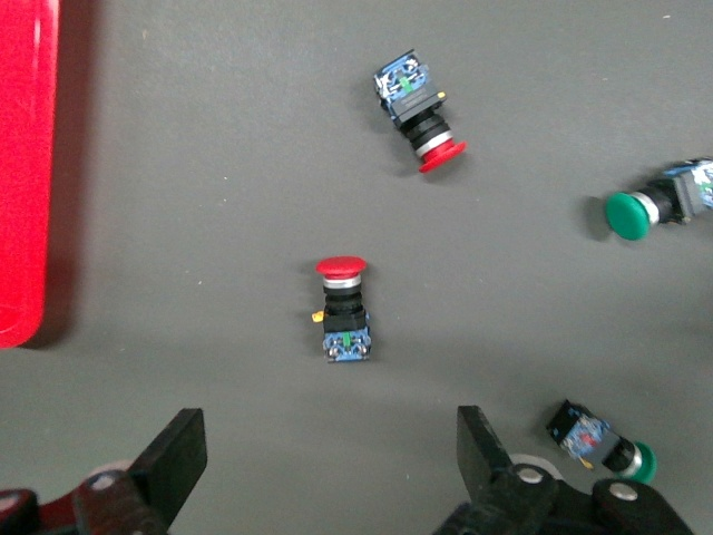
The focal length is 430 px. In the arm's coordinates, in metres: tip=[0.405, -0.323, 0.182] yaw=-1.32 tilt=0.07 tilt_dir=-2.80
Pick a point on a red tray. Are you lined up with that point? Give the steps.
Red tray: at (23, 167)
Where the gripper would land: (344, 321)
Gap right in the image ≈ -0.241 m
Gap up in the image ≈ 0.119 m
Image right, in the arm's axes = (cos(yaw), sin(yaw)) = (cos(-1.32), sin(-1.32)) = (0.248, -0.969)
Image up, in the arm's axes = (-sin(yaw), cos(yaw)) = (0.969, 0.248)
Move = gap right × image right + gap up × image up = -0.241 × (0.248, -0.969) + 0.119 × (0.969, 0.248) = (0.056, 0.263) m
Target = tip + move = (0.405, -0.323) + (0.056, 0.263) = (0.461, -0.060) m
Length of the move = √(0.056² + 0.263²) = 0.269 m
Lined up (within 0.02 m)? 0.269 ≥ 0.02, so no
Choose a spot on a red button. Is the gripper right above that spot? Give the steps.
Red button: at (342, 307)
Where the gripper would land: (344, 321)
Gap right in the image ≈ -0.001 m
Gap up in the image ≈ 0.011 m
Image right, in the arm's axes = (cos(yaw), sin(yaw)) = (cos(-1.32), sin(-1.32)) = (0.248, -0.969)
Image up, in the arm's axes = (-sin(yaw), cos(yaw)) = (0.969, 0.248)
Move = gap right × image right + gap up × image up = -0.001 × (0.248, -0.969) + 0.011 × (0.969, 0.248) = (0.010, 0.004) m
Target = tip + move = (0.405, -0.323) + (0.010, 0.004) = (0.415, -0.319) m
Length of the move = √(0.010² + 0.004²) = 0.011 m
Lined up (within 0.02 m)? 0.011 < 0.02, so yes
